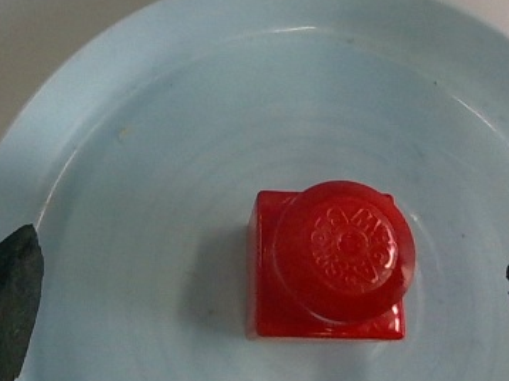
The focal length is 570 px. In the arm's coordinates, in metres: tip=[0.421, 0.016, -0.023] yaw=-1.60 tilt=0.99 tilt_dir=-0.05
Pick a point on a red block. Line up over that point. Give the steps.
Red block: pixel (331, 260)
Going straight down, the gripper lands at: (272, 255)
Error right in the image ≈ 0.011 m
Error up in the image ≈ -0.002 m
Image right, in the arm's axes = (cos(yaw), sin(yaw)) = (cos(-1.60), sin(-1.60)) = (-0.029, -1.000)
Image up, in the arm's axes = (-sin(yaw), cos(yaw)) = (1.000, -0.029)
Move = error right · image right + error up · image up = 0.011 · (-0.029, -1.000) + (-0.002) · (1.000, -0.029) = (-0.002, -0.011) m
Target = tip + move = (0.421, 0.016) + (-0.002, -0.011) = (0.419, 0.005) m
Distance to move = √((-0.002)² + (-0.011)²) = 0.011 m
Lined up to begin with (within 0.02 m)? 0.011 < 0.02, so yes
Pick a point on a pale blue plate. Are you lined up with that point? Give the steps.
Pale blue plate: pixel (120, 135)
Going straight down, the gripper lands at: (272, 255)
Error right in the image ≈ -0.039 m
Error up in the image ≈ 0.045 m
Image right, in the arm's axes = (cos(yaw), sin(yaw)) = (cos(-1.60), sin(-1.60)) = (-0.029, -1.000)
Image up, in the arm's axes = (-sin(yaw), cos(yaw)) = (1.000, -0.029)
Move = error right · image right + error up · image up = -0.039 · (-0.029, -1.000) + 0.045 · (1.000, -0.029) = (0.046, 0.038) m
Target = tip + move = (0.421, 0.016) + (0.046, 0.038) = (0.467, 0.054) m
Distance to move = √(0.046² + 0.038²) = 0.060 m
Lined up (within 0.02 m)? 0.060 ≥ 0.02, so no
